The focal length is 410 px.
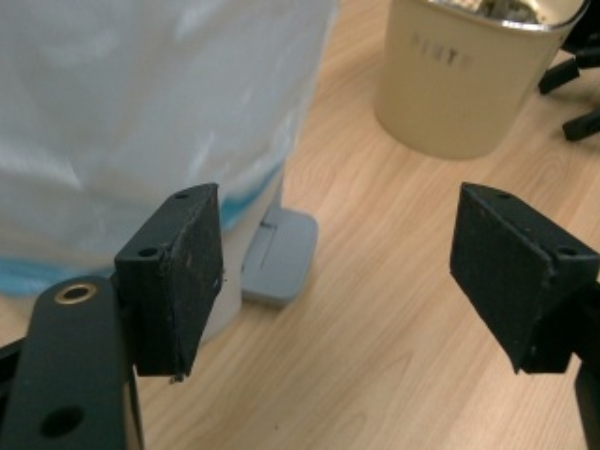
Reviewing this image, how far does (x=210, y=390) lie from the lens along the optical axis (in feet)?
0.782

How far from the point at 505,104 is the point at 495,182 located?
0.070 m

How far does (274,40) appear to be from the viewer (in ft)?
0.408

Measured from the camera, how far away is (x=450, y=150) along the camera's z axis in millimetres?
364

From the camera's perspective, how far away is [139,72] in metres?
0.087

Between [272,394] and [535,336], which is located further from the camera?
[272,394]

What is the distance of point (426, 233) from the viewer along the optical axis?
31.8 centimetres

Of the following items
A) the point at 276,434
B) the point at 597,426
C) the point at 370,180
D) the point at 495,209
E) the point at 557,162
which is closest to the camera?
the point at 597,426

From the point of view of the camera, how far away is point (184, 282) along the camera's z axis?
0.081 m

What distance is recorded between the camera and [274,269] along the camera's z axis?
25.6cm

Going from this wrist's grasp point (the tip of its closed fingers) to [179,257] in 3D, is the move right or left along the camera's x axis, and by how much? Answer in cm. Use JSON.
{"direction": "left", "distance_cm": 3.0}

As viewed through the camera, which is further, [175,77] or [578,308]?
[175,77]

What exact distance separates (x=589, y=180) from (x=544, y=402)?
228mm

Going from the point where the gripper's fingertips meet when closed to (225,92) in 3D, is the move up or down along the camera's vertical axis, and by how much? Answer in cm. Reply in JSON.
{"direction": "up", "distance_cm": 3.2}

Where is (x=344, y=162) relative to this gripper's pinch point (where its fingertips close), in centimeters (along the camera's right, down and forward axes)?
(3.2, -5.1, 25.4)

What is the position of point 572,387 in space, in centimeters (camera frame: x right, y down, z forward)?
(17.1, 10.2, 24.9)

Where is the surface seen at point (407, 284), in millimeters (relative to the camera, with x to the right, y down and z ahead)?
(77, 42, 289)

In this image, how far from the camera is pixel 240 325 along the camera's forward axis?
263mm

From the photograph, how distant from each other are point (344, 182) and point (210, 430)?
0.691ft

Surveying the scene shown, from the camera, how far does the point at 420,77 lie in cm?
32.7

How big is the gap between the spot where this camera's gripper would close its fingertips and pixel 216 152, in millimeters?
38

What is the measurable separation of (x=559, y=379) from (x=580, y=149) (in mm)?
253

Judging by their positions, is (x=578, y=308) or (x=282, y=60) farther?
(x=282, y=60)

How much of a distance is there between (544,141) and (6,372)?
456mm

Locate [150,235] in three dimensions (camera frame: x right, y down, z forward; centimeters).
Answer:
(-2.9, 0.2, 7.9)

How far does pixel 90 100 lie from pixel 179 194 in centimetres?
2.8

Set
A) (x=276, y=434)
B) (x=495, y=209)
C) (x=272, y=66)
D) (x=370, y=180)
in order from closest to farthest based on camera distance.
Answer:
(x=495, y=209)
(x=272, y=66)
(x=276, y=434)
(x=370, y=180)
